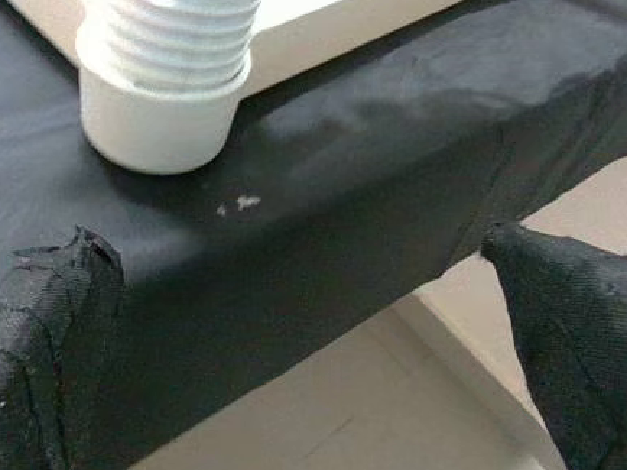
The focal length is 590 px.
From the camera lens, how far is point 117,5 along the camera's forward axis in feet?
0.504

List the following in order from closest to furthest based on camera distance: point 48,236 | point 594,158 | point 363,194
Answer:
point 48,236 < point 363,194 < point 594,158

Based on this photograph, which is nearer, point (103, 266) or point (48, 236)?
point (103, 266)

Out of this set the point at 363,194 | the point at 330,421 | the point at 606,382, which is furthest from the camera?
the point at 330,421

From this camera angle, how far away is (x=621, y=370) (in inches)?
2.93

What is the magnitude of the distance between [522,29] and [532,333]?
0.288 m

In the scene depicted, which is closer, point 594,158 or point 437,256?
point 437,256

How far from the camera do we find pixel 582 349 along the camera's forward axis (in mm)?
81

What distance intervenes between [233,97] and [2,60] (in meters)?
0.087

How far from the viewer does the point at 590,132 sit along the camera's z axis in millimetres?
355

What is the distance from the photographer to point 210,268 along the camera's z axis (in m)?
0.176

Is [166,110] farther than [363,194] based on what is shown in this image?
No

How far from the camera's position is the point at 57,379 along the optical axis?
2.91 inches

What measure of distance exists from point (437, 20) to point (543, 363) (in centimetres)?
25.9

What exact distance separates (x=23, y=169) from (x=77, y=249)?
0.319ft

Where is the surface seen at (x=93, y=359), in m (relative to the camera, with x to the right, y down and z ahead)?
(-0.033, 0.018, 0.086)

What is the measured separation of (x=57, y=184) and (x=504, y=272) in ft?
0.418

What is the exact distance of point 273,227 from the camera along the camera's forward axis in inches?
7.45

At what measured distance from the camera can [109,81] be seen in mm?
161

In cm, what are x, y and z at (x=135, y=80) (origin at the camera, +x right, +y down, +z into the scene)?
(-5.1, -4.4, 16.2)

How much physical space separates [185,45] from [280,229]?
0.214 ft

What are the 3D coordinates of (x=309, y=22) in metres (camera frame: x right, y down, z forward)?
(-0.001, -0.085, 0.231)

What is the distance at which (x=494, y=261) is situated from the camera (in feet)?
0.351
